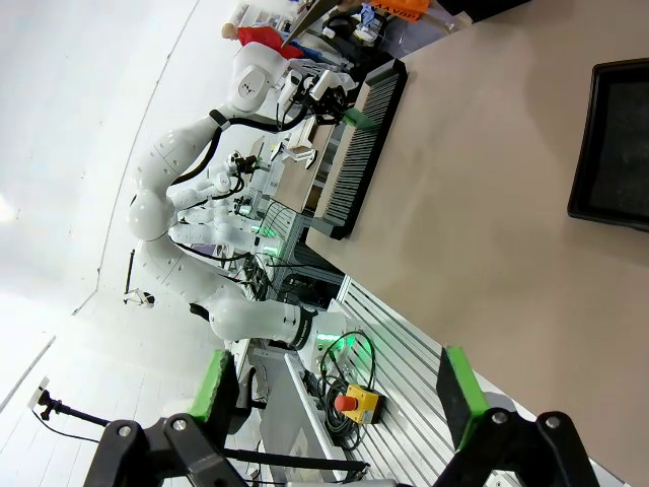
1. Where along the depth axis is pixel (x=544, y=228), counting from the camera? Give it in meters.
Roughly 0.372 m from the viewpoint.
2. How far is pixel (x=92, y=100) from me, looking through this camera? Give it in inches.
About 163.4 in.
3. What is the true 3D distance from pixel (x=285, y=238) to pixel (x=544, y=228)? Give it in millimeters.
It comes to 1793 mm.
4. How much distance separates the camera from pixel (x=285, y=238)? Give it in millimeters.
Its depth is about 2098 mm.
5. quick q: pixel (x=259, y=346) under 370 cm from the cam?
yes
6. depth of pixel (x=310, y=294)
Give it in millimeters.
Approximately 2601 mm.
